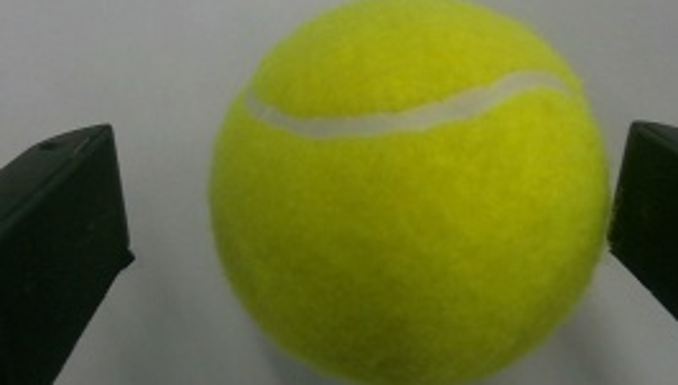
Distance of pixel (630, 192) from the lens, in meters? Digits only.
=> 0.093
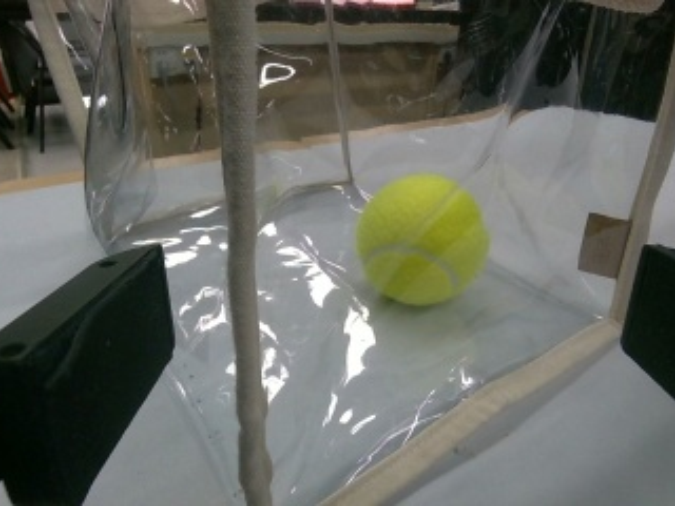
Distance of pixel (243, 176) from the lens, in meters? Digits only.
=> 0.086
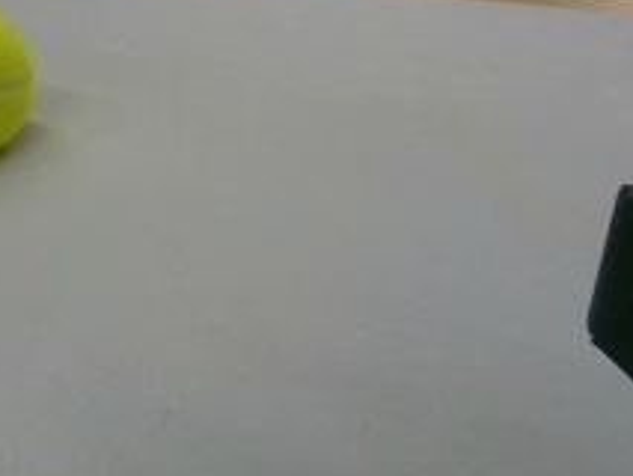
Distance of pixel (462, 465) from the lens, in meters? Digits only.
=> 0.160
